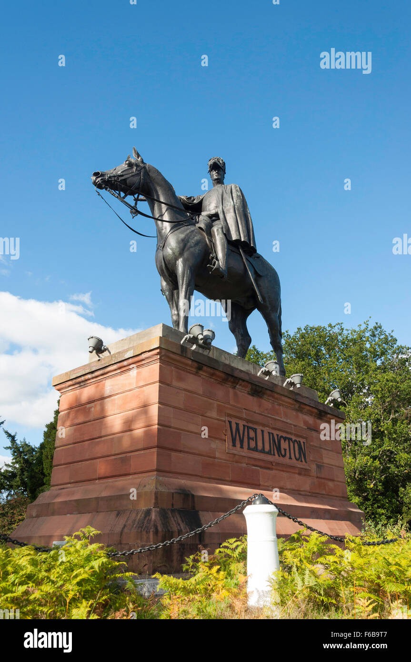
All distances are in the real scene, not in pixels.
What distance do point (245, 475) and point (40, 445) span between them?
1955cm

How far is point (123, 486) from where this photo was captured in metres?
8.55

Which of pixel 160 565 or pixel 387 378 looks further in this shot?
pixel 387 378

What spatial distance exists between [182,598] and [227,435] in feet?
17.0

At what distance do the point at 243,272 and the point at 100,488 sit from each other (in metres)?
6.25

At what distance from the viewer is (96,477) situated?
966 centimetres

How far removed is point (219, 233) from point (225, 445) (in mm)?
4818

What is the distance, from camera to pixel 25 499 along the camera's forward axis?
24.9 metres

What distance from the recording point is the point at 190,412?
972cm

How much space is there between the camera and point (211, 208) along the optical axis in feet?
42.0

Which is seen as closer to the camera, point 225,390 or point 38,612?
point 38,612

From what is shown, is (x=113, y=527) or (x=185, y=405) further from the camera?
(x=185, y=405)

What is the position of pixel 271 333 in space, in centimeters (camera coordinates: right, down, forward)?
(182, 7, 1382)

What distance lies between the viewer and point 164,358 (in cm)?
949

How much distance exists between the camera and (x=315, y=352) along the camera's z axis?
44094 mm

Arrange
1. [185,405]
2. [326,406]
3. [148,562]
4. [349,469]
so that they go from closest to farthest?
[148,562] → [185,405] → [326,406] → [349,469]

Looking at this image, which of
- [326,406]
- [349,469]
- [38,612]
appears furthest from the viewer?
[349,469]

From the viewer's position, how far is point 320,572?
7137 mm

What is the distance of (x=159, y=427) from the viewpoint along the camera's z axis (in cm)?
887

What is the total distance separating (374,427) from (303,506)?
90.5 feet

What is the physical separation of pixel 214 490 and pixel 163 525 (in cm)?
182

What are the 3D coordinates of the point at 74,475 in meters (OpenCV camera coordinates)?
(-2.67, 2.92, 10.21)

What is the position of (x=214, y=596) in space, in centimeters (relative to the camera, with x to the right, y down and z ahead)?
(9, 287, 544)
